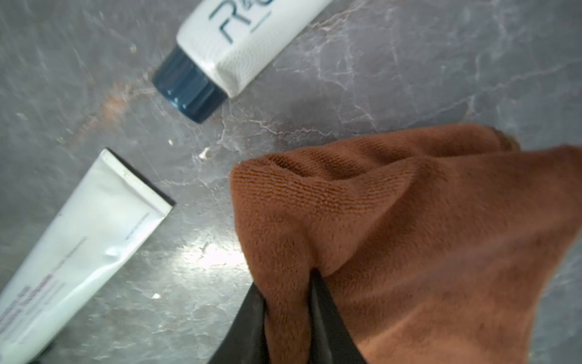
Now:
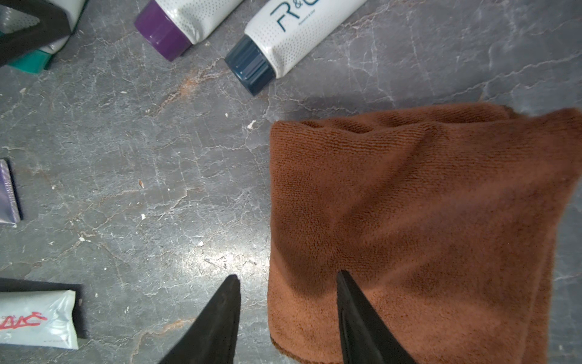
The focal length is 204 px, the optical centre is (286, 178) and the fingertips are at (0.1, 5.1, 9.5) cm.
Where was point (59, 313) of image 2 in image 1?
out of view
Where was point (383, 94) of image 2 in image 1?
[361, 112]
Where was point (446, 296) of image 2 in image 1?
[438, 344]
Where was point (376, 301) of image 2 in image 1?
[366, 357]
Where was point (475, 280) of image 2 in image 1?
[468, 326]
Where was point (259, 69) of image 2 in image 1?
[203, 93]
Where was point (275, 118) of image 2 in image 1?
[234, 144]
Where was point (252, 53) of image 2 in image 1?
[189, 73]
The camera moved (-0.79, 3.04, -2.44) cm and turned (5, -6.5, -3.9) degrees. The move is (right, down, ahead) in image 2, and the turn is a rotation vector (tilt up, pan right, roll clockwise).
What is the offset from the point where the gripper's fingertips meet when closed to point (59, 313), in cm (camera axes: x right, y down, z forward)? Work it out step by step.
Same point in image 1: out of view, so can't triangulate
Depth by eye ≈ 17.5 cm
Right of the camera ≈ -19.5 cm
Down from the camera ≈ 10.9 cm
Offset = (right, down, depth) − fingertips = (-19.5, 10.9, 17.5) − (0.1, 5.1, 9.5) = (-19.6, 5.8, 8.0) cm
If I closed now, would that point be between the fingertips? no
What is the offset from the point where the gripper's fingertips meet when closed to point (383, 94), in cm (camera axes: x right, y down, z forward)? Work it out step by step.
Same point in image 1: (361, 112)
Lens distortion: small
Without the rotation = (361, 112) rotated by (-5, 6.5, 3.9) degrees = (390, 135)
Parallax in y = 135 − 94 = 41 px
Pixels from centre = 135 − 178 = -43 px
Depth = (focal length × move down − pixels from centre × move ahead) ÷ parallax = (204 × 3.04 − (-43) × (-2.44)) ÷ 41 = (620.16 − 104.92) ÷ 41 = 515.24 ÷ 41 = 12.6 cm
Right of the camera ≈ 6.0 cm
Down from the camera ≈ -4.8 cm
Offset = (right, down, depth) − fingertips = (6.0, -4.8, 12.6) − (0.1, 5.1, 9.5) = (5.9, -9.9, 3.1) cm
If I closed now, would that point be between the fingertips? no
